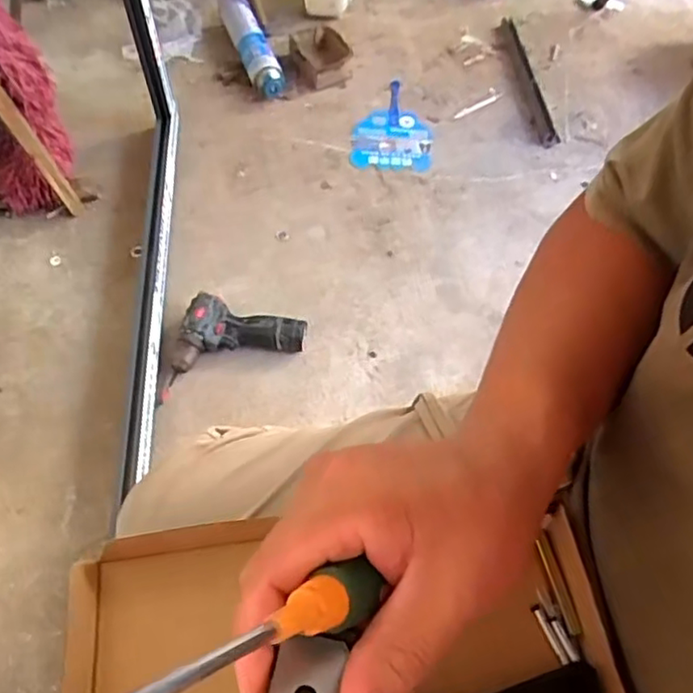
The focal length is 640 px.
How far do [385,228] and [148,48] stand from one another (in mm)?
608

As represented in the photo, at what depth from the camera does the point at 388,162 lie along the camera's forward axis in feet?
4.550

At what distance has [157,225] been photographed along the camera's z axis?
119.4cm

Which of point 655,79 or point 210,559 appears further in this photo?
point 655,79

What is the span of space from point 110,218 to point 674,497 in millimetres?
1194

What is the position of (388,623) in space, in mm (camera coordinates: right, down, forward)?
(15, 103, 233)

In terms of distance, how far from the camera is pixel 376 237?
124.6 cm

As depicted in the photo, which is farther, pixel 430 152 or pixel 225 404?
pixel 430 152

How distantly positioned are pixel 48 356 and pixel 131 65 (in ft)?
2.900

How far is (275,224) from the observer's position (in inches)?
50.40

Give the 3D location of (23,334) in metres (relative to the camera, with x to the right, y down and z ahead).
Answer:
(-0.569, -0.020, 1.109)

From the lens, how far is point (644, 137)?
1.328 ft

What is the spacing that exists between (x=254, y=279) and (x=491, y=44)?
38.00 inches

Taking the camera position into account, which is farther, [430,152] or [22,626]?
[430,152]

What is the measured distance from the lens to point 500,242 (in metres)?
1.260

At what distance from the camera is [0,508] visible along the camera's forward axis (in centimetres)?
92.8

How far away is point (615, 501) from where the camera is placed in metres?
0.370

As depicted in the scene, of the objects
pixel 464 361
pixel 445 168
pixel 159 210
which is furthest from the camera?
pixel 445 168

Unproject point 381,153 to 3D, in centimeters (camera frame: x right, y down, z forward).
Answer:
(7.3, -40.9, 140.1)

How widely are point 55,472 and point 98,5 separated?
1.447 meters

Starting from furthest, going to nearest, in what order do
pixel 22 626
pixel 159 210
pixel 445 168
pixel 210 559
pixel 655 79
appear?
pixel 655 79 → pixel 445 168 → pixel 159 210 → pixel 22 626 → pixel 210 559

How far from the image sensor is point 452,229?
129.0cm

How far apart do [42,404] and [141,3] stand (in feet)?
2.594
